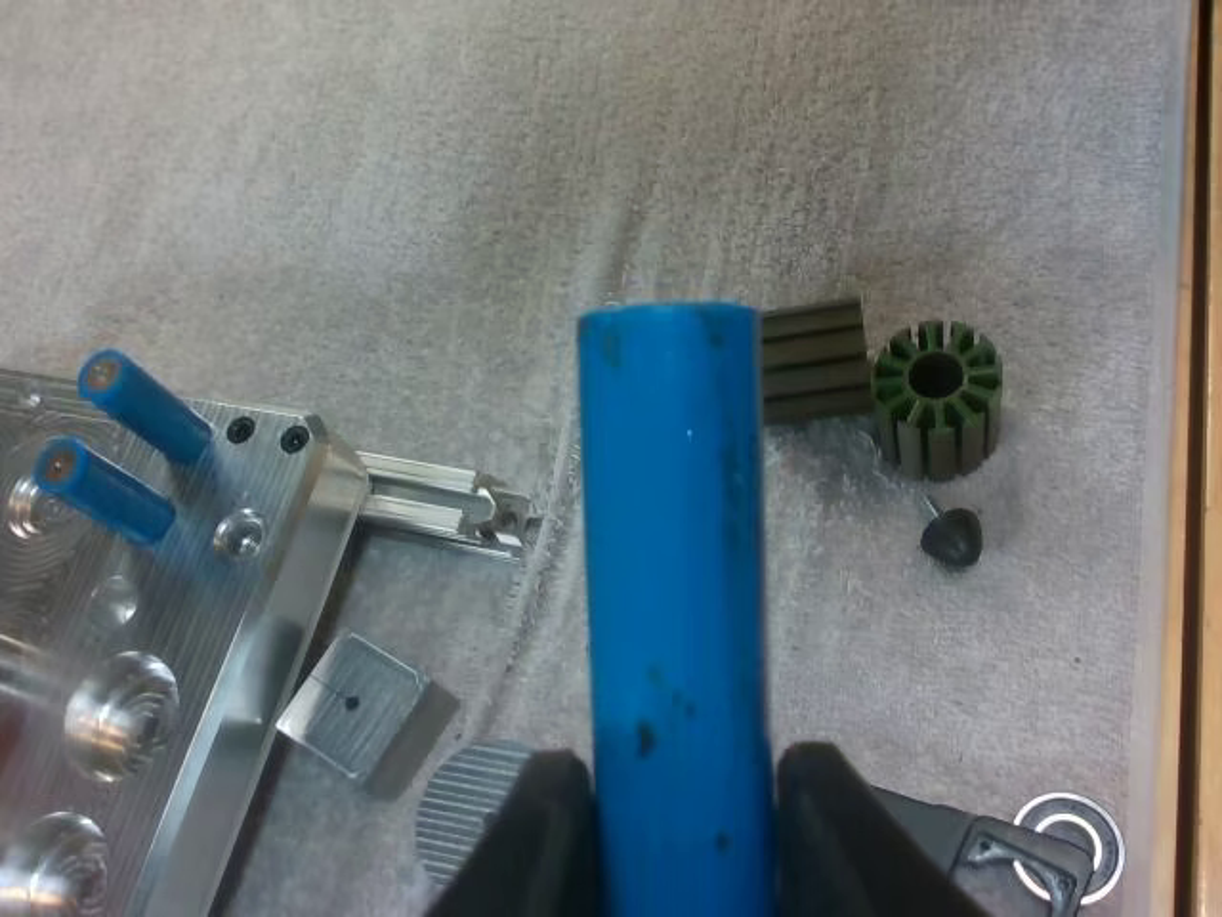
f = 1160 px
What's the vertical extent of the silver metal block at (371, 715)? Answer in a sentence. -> I'd say 3.0 cm.
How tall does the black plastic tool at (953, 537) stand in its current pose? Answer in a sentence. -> It stands 1.6 cm high.
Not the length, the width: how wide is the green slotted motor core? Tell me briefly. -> Maybe 3.9 cm.
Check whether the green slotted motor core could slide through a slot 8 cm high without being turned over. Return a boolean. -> True
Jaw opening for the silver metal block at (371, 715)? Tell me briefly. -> About 4.8 cm across.
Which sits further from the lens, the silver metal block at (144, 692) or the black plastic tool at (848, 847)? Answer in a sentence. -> The silver metal block sits farther back.
